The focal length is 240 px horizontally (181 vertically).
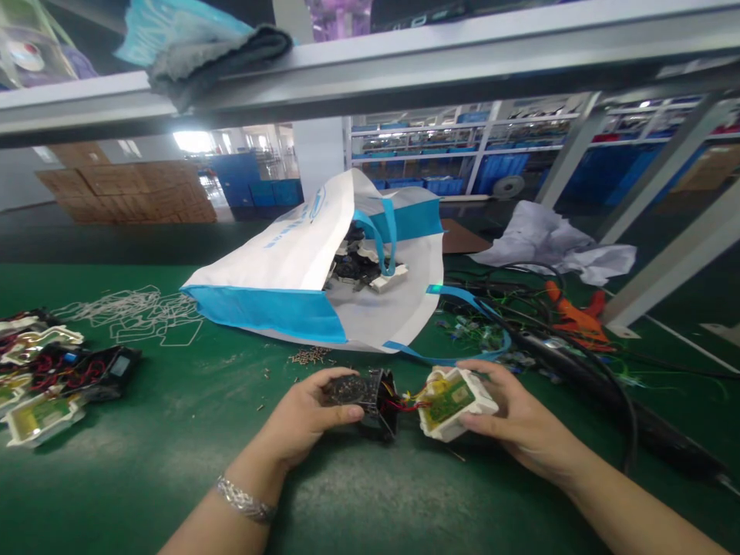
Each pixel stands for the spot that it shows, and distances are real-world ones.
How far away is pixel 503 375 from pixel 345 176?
0.366 metres

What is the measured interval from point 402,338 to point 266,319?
0.230m

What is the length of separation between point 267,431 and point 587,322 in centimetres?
52.2

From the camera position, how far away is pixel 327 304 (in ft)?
0.867

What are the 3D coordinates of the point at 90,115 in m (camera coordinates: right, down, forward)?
(-0.394, -0.307, 0.278)

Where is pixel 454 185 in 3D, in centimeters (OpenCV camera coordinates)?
(156.6, -235.1, 513.0)

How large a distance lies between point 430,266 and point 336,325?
12.58 inches

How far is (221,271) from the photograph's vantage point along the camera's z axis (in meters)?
0.385

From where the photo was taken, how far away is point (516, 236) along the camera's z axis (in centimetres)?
65.1

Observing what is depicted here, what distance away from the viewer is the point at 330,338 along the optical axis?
0.952 ft

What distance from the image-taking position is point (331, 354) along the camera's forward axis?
39.9 cm

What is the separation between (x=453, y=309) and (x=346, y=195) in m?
0.335

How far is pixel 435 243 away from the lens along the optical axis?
1.734ft

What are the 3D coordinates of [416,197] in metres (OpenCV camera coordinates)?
(0.085, -0.205, 0.501)

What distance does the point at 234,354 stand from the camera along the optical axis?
1.244 feet

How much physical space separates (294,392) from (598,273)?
0.709m

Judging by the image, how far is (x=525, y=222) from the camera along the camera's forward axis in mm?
674

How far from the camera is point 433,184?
4.950 metres
